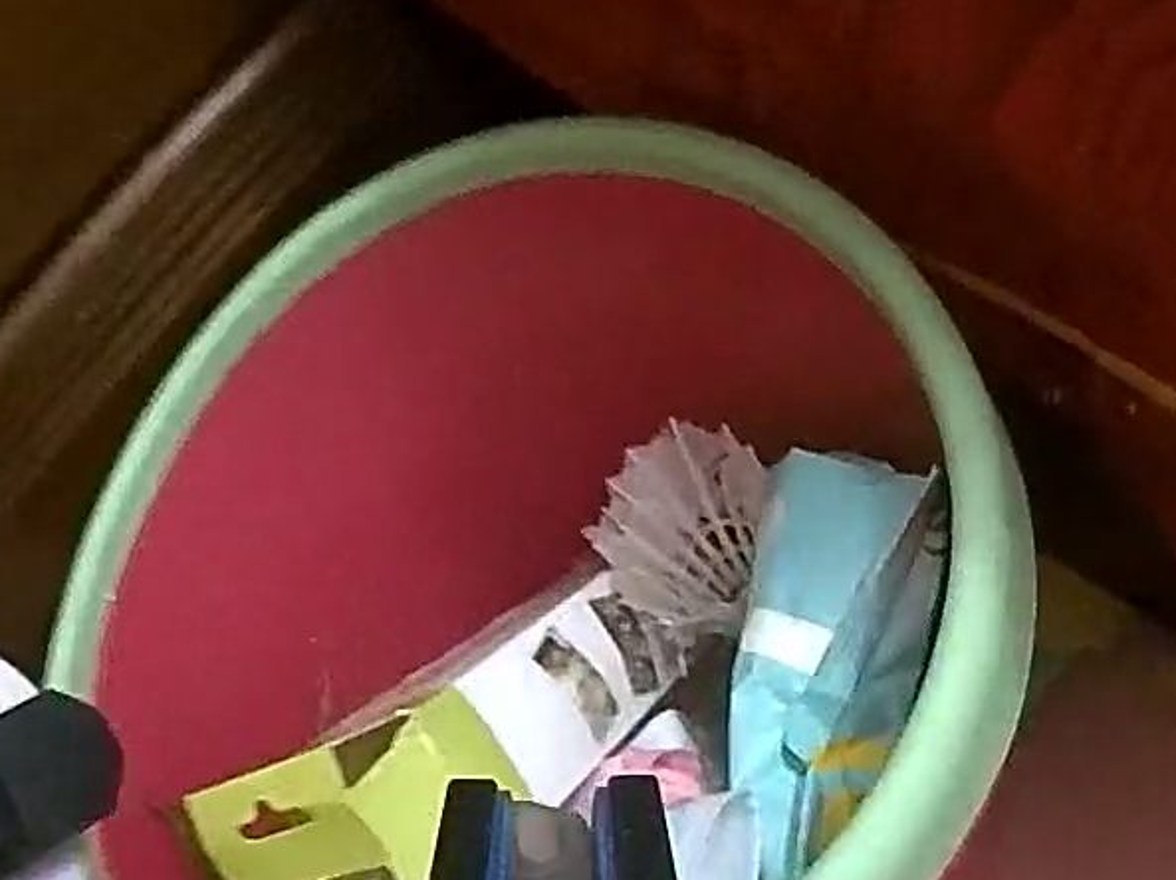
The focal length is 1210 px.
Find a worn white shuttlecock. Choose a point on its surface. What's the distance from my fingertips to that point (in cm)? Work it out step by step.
Where the fingertips would meet: pixel (565, 818), depth ≈ 12.9 cm
Worn white shuttlecock: pixel (681, 516), depth ≈ 32.8 cm
Ahead = object depth − fingertip depth = 32.8 − 12.9 = 19.9 cm
Right of the fingertips ≈ 3.3 cm
Down from the fingertips ≈ -2.8 cm
Distance = √(ahead² + right² + down²) = √(19.9² + 3.3² + (-2.8)²) = 20.4 cm
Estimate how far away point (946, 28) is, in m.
0.205
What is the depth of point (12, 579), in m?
0.311
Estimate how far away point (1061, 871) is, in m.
0.390
